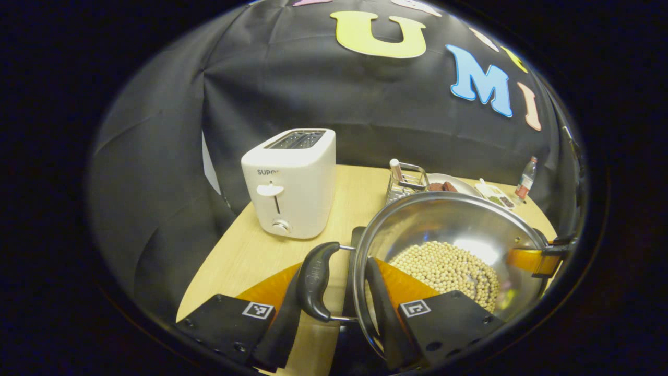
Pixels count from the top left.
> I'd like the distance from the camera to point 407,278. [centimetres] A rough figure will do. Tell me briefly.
9 cm.
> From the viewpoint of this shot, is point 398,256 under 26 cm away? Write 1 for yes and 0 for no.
1
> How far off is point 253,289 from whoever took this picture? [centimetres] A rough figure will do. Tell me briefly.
Roughly 8 cm from the viewpoint.
